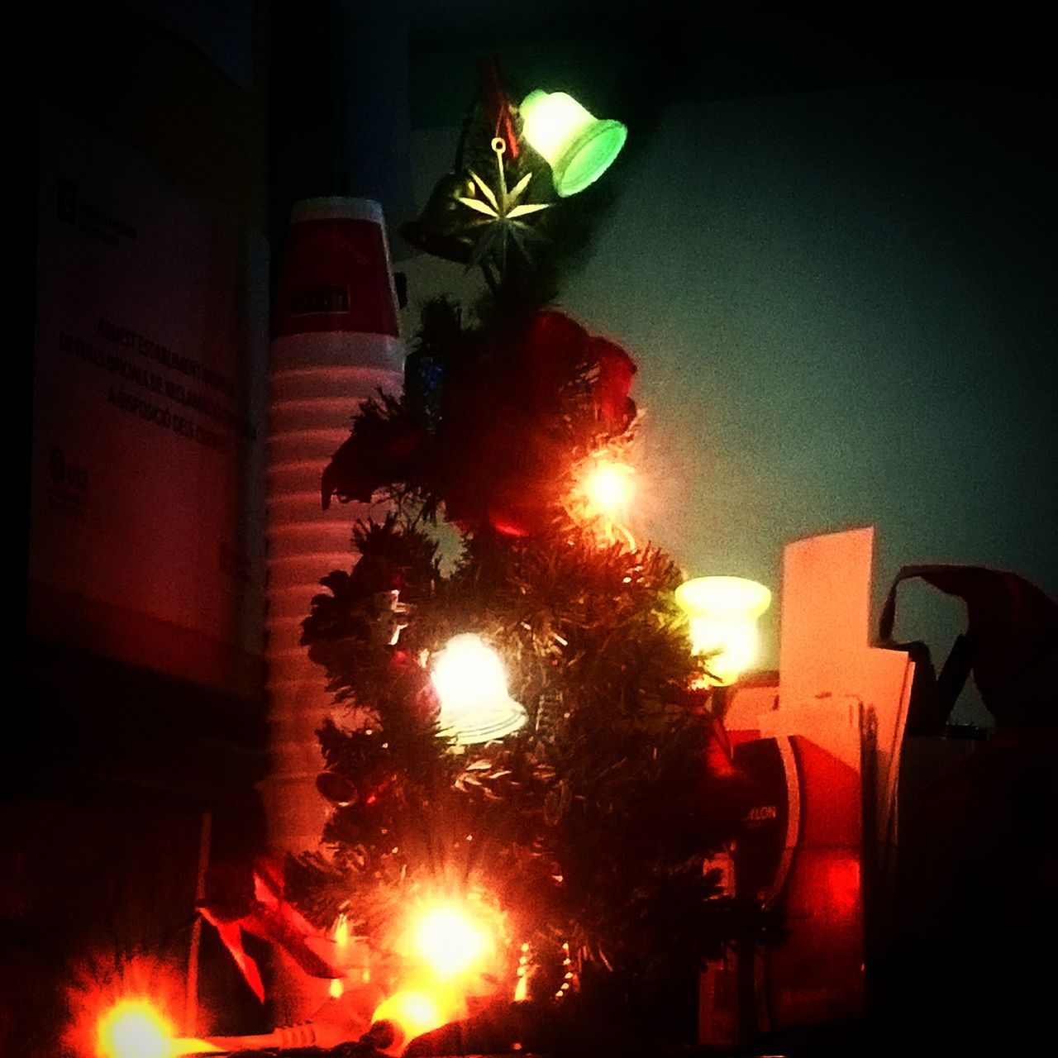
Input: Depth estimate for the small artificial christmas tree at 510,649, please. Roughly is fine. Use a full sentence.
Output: From the lens, the small artificial christmas tree at 510,649 is about 4 ft away.
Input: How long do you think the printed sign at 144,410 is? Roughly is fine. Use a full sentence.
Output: Lengthwise, the printed sign at 144,410 comes in at around 1 ft.
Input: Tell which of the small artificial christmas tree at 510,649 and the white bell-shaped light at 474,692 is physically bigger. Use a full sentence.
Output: The bigger of the two, the white bell-shaped light at 474,692 or the small artificial christmas tree at 510,649, is the small artificial christmas tree.
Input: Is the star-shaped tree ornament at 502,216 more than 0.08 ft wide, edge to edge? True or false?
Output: true
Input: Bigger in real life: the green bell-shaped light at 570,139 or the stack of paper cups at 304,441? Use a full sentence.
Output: Of the green bell-shaped light at 570,139 and the stack of paper cups at 304,441, the one you would call bigger is the stack of paper cups.
